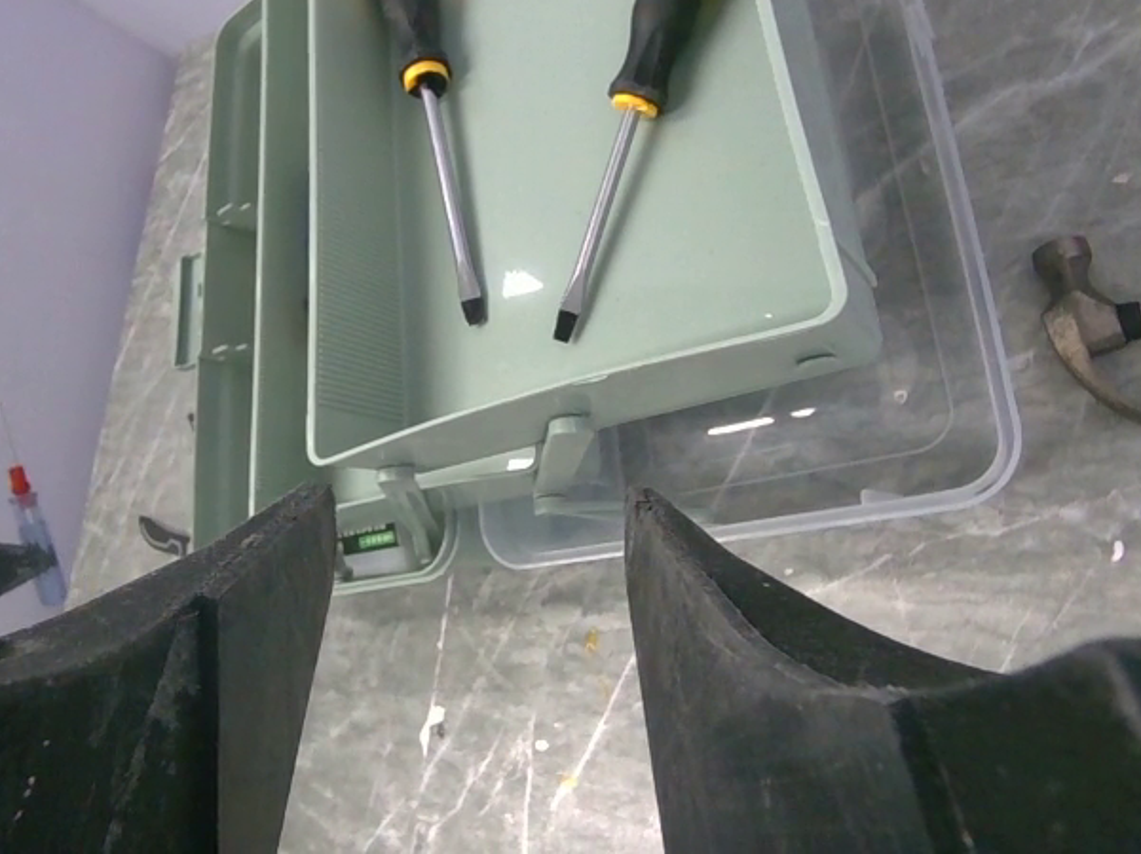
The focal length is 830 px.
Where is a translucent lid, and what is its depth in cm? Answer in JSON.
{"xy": [881, 441], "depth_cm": 37.9}
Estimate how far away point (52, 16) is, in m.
0.83
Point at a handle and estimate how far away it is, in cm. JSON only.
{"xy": [663, 14], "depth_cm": 24.3}
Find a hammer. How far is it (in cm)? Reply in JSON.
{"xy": [1094, 323], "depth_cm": 32.1}
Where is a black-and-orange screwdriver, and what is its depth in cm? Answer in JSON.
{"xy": [412, 4], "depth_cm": 31.3}
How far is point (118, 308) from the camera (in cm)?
88.8
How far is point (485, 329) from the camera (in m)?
0.28
